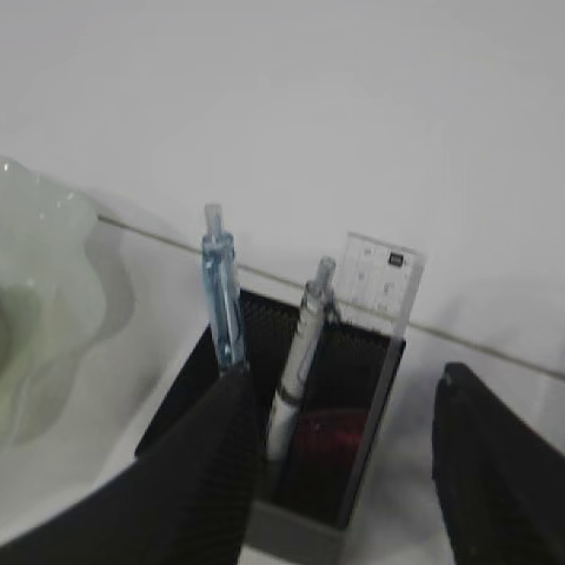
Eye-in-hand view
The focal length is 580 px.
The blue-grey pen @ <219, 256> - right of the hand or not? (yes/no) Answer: No
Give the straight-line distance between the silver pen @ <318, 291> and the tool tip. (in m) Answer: Around 0.088 m, I'd say.
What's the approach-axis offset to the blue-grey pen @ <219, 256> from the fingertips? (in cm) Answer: 8.2 cm more.
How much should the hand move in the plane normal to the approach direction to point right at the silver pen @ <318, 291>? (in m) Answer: It's 0.007 m left and 0.023 m down in the gripper's frame.
